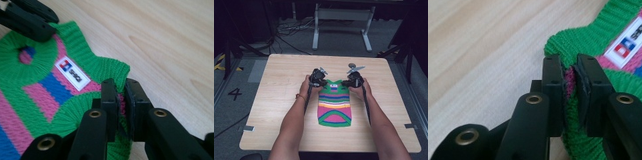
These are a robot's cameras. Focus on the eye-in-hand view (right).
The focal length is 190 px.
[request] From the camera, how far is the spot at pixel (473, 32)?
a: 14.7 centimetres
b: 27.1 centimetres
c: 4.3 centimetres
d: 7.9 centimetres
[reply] a
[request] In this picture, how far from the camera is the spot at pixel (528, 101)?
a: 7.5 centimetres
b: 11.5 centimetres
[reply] a
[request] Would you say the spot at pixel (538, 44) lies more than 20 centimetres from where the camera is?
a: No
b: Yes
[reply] a
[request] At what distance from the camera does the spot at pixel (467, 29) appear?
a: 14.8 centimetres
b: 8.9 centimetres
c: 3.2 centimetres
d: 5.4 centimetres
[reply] a
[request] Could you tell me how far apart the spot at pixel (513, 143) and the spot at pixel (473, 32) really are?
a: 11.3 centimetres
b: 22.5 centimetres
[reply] a
